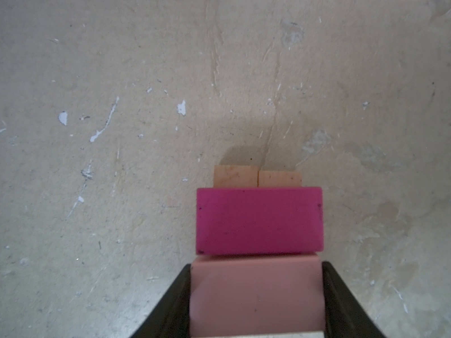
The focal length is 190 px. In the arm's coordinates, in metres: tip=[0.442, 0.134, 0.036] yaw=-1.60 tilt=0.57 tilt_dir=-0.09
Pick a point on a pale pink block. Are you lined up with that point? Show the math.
Pale pink block: at (260, 295)
Where the gripper would land: (251, 276)
Error right in the picture ≈ 0.003 m
Error up in the picture ≈ -0.002 m
Picture right, in the arm's axes = (cos(yaw), sin(yaw)) = (cos(-1.60), sin(-1.60)) = (-0.029, -1.000)
Picture up, in the arm's axes = (-sin(yaw), cos(yaw)) = (1.000, -0.029)
Move = error right · picture right + error up · picture up = 0.003 · (-0.029, -1.000) + (-0.002) · (1.000, -0.029) = (-0.002, -0.003) m
Goal = tip + move = (0.442, 0.134) + (-0.002, -0.003) = (0.440, 0.131) m
Length of the move = √((-0.002)² + (-0.003)²) = 0.004 m
Lined up (within 0.02 m)? 0.004 < 0.02, so yes
